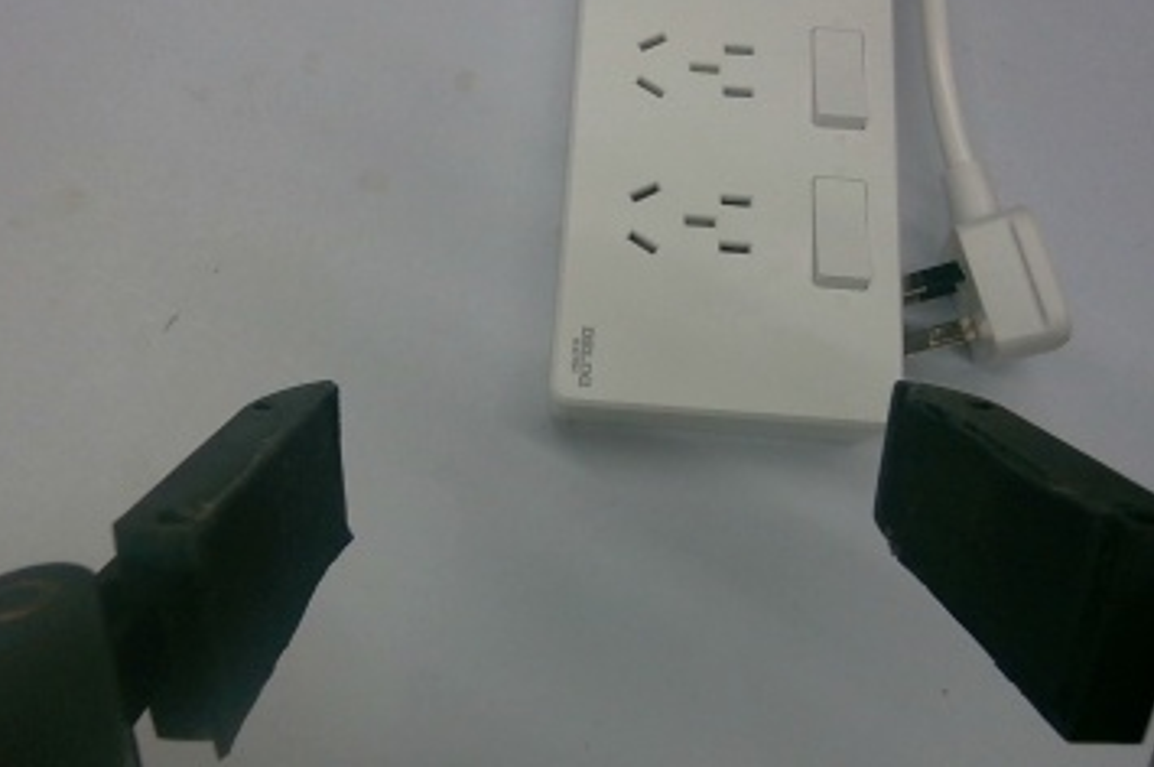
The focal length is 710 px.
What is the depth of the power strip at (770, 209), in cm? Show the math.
True span ~ 8.4 cm
Edge pixels: (567, 209), (895, 209)
Span in pixels = 895 - 567 = 328 px
Distance = focal length * true span / span in pixels = 710 * 8.4 / 328 = 18.2 cm
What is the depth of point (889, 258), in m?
0.177
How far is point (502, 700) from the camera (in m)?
0.180
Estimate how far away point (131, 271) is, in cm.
20.3
